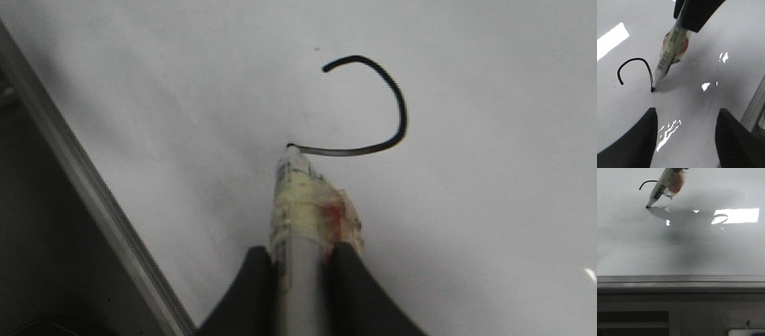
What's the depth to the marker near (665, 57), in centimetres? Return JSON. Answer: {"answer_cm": 21.0}
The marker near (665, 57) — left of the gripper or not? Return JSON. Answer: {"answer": true}
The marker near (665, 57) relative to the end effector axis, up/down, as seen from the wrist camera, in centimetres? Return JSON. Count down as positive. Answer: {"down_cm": -0.8}
